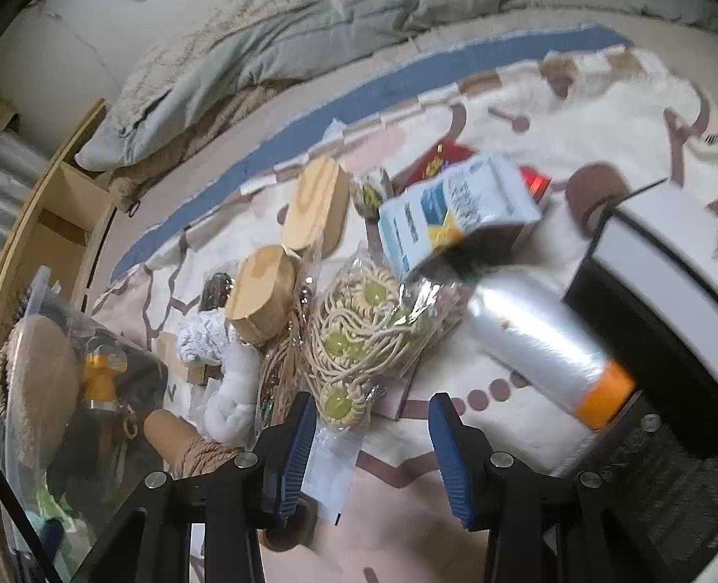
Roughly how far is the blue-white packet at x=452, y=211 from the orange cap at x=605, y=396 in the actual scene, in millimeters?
115mm
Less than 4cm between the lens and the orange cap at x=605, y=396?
No
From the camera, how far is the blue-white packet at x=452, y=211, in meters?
0.153m
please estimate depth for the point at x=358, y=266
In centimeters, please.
19.1cm
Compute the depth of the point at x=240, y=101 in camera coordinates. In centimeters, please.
48.7cm
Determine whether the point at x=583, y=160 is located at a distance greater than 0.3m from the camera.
No
